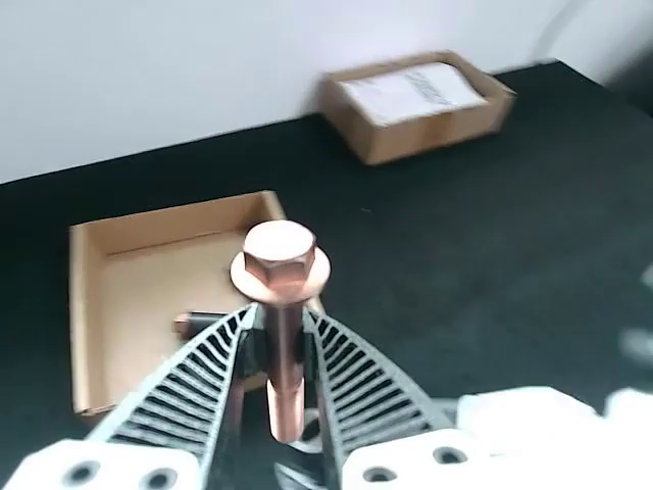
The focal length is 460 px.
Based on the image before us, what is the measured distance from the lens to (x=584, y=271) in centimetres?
51.0

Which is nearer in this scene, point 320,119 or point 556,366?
point 556,366

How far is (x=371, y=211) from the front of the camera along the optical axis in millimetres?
528

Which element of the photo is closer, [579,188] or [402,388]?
[402,388]

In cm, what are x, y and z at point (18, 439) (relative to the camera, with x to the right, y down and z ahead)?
(-20.2, 13.7, 31.4)

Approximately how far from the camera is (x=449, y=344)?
1.366 ft

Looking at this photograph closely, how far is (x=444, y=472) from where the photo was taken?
0.07 metres

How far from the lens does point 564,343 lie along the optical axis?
1.432ft

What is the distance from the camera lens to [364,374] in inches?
3.94

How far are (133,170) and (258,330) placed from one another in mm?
461

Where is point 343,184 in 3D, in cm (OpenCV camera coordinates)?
(3.1, -6.3, 55.7)

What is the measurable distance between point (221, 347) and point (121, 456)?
40mm

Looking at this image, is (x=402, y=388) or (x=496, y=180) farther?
(x=496, y=180)

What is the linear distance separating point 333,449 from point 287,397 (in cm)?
6.2

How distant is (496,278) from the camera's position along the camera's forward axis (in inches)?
19.01

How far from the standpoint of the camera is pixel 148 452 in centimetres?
7.5

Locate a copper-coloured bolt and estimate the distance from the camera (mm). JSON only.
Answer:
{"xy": [278, 267], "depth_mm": 102}

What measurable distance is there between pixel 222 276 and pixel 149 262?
70mm
